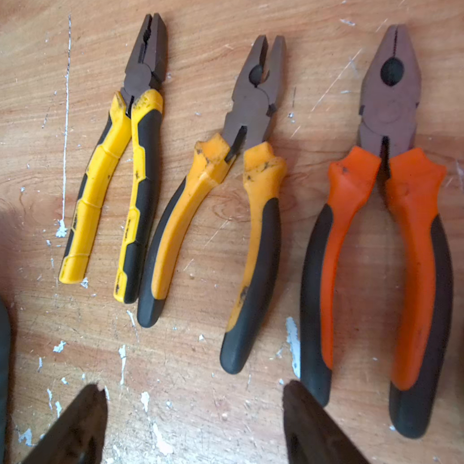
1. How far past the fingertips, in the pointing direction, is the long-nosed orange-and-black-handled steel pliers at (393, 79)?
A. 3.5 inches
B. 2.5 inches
A. 3.5 inches
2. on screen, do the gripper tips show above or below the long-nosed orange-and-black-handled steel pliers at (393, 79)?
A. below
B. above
A. below
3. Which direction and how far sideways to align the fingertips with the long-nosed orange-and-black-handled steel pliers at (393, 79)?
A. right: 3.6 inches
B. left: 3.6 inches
A. right: 3.6 inches
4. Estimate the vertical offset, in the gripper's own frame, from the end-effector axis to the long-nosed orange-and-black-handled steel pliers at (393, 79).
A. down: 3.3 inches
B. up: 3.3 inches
B. up: 3.3 inches
